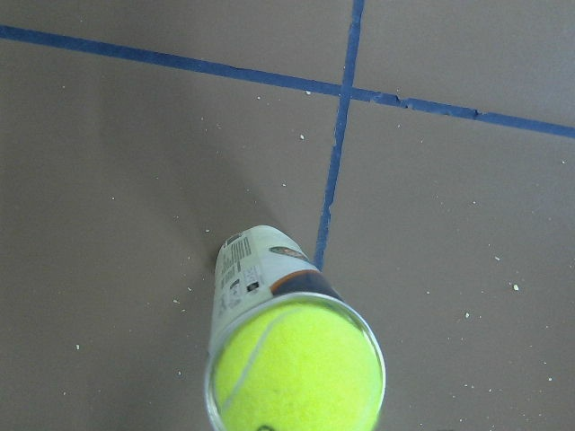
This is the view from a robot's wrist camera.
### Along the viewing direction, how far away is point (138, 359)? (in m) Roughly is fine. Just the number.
0.37

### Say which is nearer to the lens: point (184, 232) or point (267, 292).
point (267, 292)

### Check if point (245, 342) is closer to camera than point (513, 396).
Yes.

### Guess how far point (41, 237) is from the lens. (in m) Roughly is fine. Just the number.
0.35

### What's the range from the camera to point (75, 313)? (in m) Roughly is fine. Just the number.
0.36

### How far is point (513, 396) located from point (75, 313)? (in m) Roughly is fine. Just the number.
0.44

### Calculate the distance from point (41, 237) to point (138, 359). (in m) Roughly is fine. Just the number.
0.13

